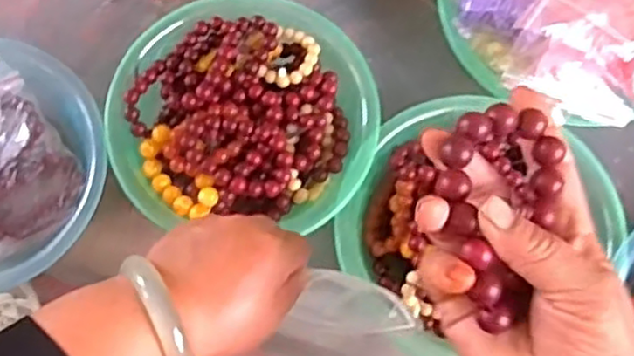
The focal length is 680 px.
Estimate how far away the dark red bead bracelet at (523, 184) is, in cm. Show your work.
Endpoints: (537, 106), (483, 330)
True span ~ 10.1 cm
Apparent span = sqrt((537 - 483)**2 + (330 - 106)**2) = 230 px
Distance from the camera = focal length * true span / apparent span = 680 * 10.1 / 230 = 29.9 cm
